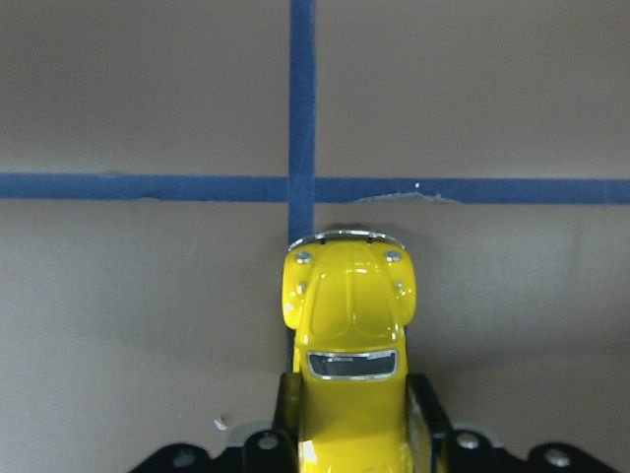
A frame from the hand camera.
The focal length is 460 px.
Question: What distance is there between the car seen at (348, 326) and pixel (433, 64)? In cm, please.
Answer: 10.4

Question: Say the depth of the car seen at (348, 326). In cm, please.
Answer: 14.7

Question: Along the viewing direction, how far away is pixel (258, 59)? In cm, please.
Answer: 17.3

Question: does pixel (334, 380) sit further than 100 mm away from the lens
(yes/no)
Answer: Yes

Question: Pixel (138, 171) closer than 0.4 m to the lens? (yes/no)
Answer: Yes

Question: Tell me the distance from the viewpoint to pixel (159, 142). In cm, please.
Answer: 17.6

